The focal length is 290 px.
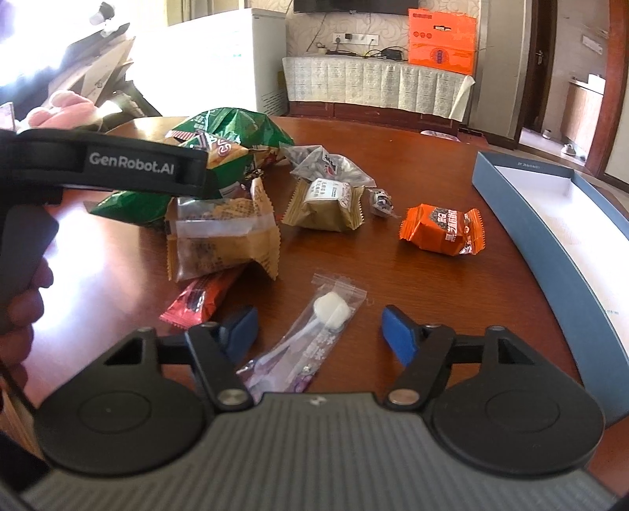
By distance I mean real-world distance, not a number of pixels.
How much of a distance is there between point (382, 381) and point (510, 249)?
0.166 m

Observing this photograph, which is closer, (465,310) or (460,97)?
(465,310)

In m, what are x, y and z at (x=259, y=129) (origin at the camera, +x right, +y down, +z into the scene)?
(-0.060, -0.112, 0.266)

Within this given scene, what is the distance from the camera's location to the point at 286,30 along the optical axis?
189.4 cm

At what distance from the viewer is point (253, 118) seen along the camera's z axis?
0.876 feet

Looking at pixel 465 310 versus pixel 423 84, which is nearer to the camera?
pixel 465 310

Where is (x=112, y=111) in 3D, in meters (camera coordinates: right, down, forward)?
(-1.074, -0.683, 1.094)

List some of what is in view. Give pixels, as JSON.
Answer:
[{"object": "clear spoon packet", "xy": [310, 334]}]

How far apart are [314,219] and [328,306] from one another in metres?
0.076

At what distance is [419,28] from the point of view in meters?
1.301

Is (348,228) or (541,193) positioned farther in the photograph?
(541,193)

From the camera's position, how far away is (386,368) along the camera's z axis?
141 mm

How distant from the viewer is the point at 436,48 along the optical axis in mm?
1347

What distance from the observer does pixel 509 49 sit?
4.592ft

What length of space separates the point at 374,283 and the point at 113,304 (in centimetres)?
18.5

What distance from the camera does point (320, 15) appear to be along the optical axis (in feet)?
5.731

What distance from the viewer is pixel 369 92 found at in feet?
5.478

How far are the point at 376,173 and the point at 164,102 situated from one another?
2.355m
